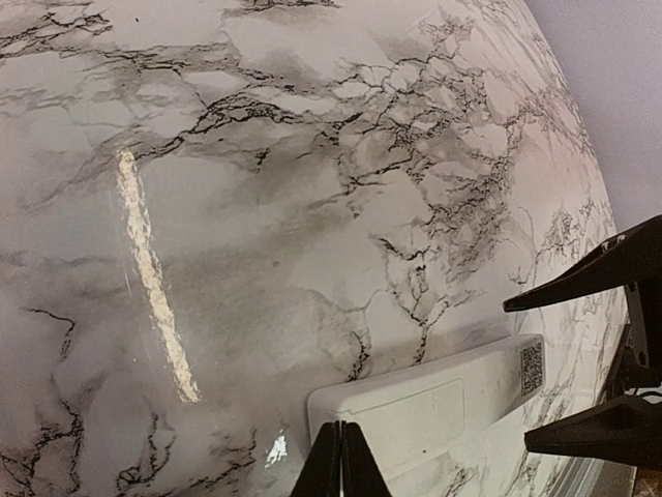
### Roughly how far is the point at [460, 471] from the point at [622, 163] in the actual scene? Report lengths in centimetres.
61.9

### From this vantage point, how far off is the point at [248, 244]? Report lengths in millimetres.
112

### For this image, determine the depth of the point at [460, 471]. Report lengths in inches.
6.0

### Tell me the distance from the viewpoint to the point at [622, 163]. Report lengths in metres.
0.471

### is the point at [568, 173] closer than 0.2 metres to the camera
No

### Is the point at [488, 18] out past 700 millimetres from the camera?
No

